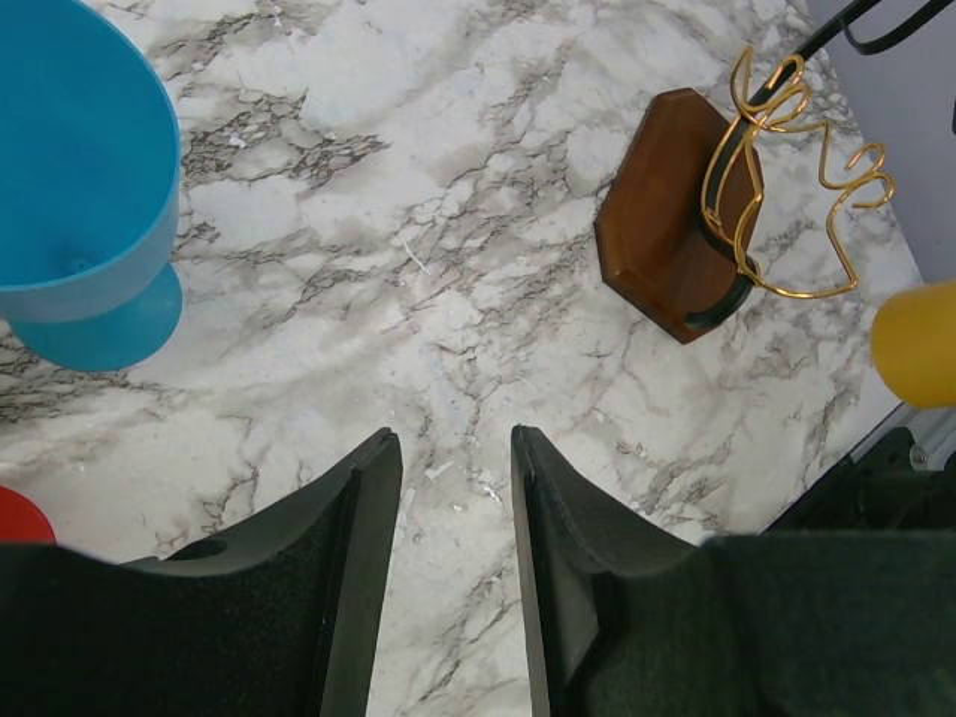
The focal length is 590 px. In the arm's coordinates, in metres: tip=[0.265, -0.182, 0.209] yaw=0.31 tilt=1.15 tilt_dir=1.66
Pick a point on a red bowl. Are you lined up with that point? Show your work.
Red bowl: pixel (24, 523)
Spot straight below the gripper: (310, 472)
Offset right in the picture ≈ -0.125 m
Offset up in the picture ≈ -0.025 m
Picture right, in the arm's axes = (cos(yaw), sin(yaw)) = (cos(0.31), sin(0.31)) = (0.952, 0.305)
Picture up, in the arm's axes = (-sin(yaw), cos(yaw)) = (-0.305, 0.952)
Move = offset right · picture right + offset up · picture up = -0.125 · (0.952, 0.305) + (-0.025) · (-0.305, 0.952) = (-0.111, -0.062) m
Target = tip + move = (0.265, -0.182) + (-0.111, -0.062) = (0.154, -0.244) m
Distance to move = √((-0.111)² + (-0.062)²) = 0.127 m
Lined up (within 0.02 m)? 0.127 ≥ 0.02, so no
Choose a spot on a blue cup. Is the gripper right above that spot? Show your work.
Blue cup: pixel (91, 295)
Spot straight below the gripper: (310, 472)
Offset right in the picture ≈ -0.090 m
Offset up in the picture ≈ 0.040 m
Picture right, in the arm's axes = (cos(yaw), sin(yaw)) = (cos(0.31), sin(0.31)) = (0.952, 0.305)
Picture up, in the arm's axes = (-sin(yaw), cos(yaw)) = (-0.305, 0.952)
Move = offset right · picture right + offset up · picture up = -0.090 · (0.952, 0.305) + 0.040 · (-0.305, 0.952) = (-0.098, 0.011) m
Target = tip + move = (0.265, -0.182) + (-0.098, 0.011) = (0.167, -0.171) m
Distance to move = √((-0.098)² + 0.011²) = 0.099 m
Lined up (within 0.02 m)? 0.099 ≥ 0.02, so no
